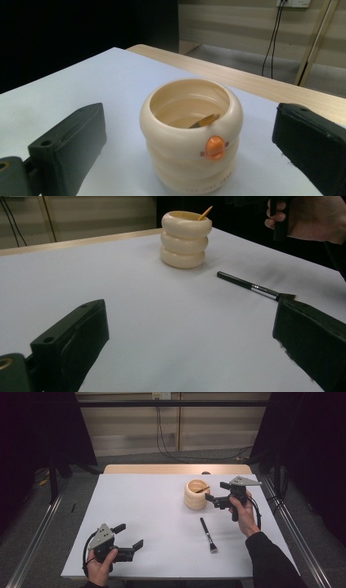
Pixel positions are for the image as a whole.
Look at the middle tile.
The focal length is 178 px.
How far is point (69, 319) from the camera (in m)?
0.07
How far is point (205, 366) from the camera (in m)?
0.20
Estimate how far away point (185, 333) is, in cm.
23.2
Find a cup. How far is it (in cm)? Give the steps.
Pixel: (186, 239)
Opposite edges: (160, 238), (207, 241)
Span in the image = sqrt((207 - 160)^2 + (241 - 238)^2) = 47 px
Actual span: about 9.5 cm
Depth = focal length * actual span / span in the image = 178 * 9.5 / 47 = 36.0 cm
